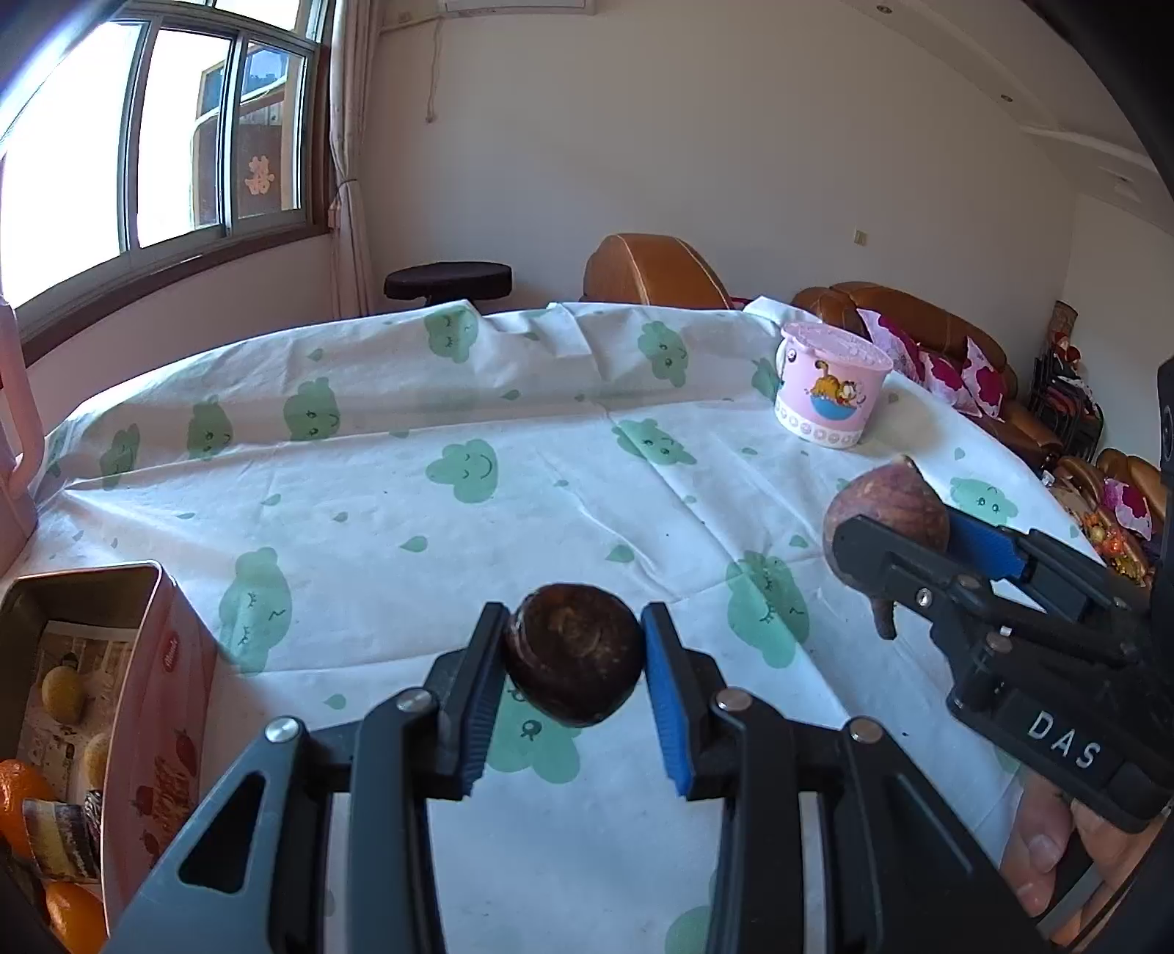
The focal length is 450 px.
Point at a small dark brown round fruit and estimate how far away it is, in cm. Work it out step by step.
Pixel: (573, 654)
Opposite edges: (518, 606), (630, 695)
Apparent span = sqrt((630 - 518)**2 + (695 - 606)**2) = 143 px
Real span ~ 3.5 cm
Depth = focal length * real span / apparent span = 450 * 3.5 / 143 = 11.0 cm
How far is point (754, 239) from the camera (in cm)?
202.1
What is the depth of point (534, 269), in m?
2.143
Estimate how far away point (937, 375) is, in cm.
171.4
